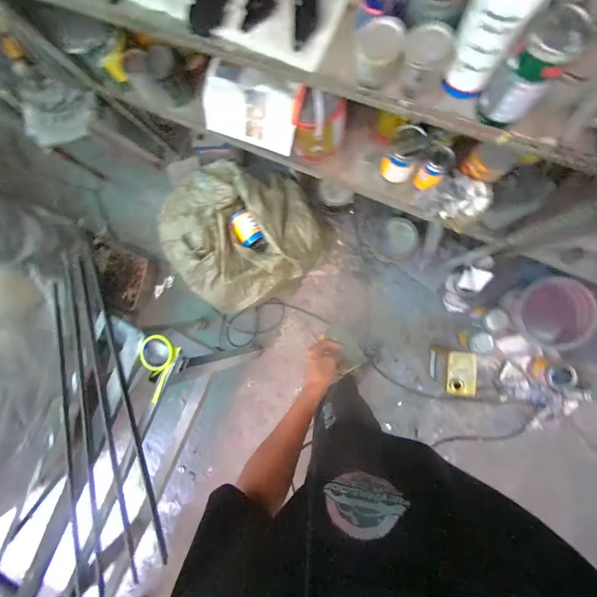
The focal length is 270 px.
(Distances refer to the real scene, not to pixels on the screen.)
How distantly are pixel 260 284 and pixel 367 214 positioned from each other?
579mm

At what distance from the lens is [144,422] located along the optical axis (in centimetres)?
72.6

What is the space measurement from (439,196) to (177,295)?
1.35 metres

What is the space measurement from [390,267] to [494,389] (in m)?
0.71

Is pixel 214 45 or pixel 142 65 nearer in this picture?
pixel 214 45

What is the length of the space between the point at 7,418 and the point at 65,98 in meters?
1.32

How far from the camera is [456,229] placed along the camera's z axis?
797 millimetres

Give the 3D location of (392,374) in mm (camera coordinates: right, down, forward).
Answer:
(460, 371, 1357)

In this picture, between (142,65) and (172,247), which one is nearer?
(142,65)

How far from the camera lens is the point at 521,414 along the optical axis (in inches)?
48.40

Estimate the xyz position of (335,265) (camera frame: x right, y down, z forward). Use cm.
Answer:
(18.3, -16.5, 138.0)

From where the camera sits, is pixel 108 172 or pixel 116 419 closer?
pixel 116 419

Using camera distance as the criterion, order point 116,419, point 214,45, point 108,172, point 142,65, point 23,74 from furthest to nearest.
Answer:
point 108,172
point 23,74
point 142,65
point 116,419
point 214,45

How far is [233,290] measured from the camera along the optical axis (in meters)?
1.09

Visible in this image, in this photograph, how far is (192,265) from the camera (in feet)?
3.61

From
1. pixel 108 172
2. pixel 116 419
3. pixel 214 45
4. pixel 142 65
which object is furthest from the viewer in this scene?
pixel 108 172

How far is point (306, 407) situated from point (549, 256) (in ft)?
3.69

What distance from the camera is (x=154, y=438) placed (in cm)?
144.3

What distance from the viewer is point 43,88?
1117 millimetres

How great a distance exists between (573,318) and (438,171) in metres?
0.85

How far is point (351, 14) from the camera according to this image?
1.615 feet

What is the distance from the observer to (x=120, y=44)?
821mm

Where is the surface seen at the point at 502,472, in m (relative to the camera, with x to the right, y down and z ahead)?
(0.863, 0.739, 1.189)
